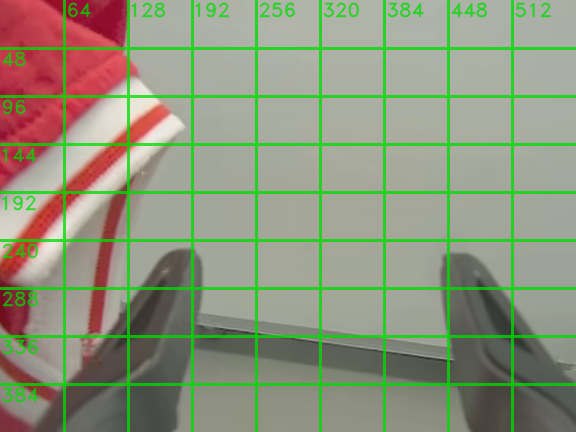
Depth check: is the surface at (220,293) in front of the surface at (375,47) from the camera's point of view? No.
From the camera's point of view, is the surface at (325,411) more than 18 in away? Yes.
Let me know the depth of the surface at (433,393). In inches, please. 31.0 in.
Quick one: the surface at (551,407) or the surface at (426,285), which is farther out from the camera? The surface at (426,285).
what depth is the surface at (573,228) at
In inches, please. 25.5 in.
